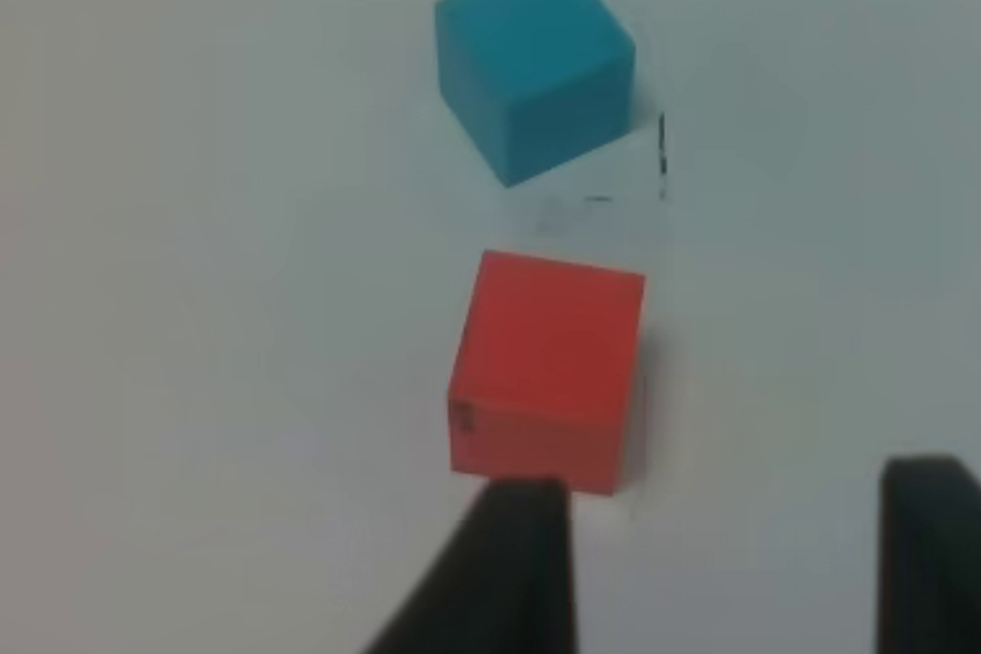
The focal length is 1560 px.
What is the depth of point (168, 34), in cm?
46.8
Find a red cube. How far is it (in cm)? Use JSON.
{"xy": [547, 348], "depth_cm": 36.4}
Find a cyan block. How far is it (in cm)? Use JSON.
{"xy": [536, 60], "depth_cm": 41.6}
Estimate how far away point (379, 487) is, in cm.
38.5
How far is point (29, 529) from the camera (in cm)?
37.3
